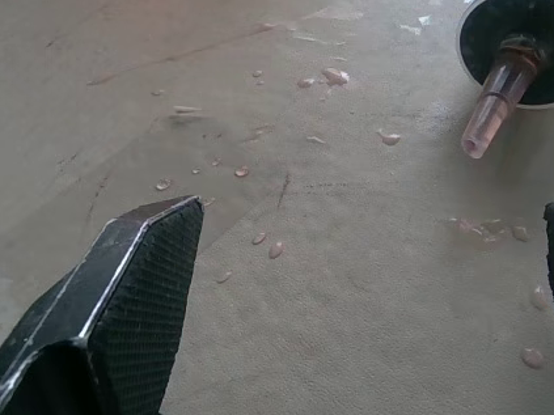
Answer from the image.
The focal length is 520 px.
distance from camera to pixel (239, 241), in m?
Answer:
I'd estimate 0.140 m.
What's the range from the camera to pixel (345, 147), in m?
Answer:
Roughly 0.153 m from the viewpoint.
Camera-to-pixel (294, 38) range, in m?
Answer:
About 0.189 m.
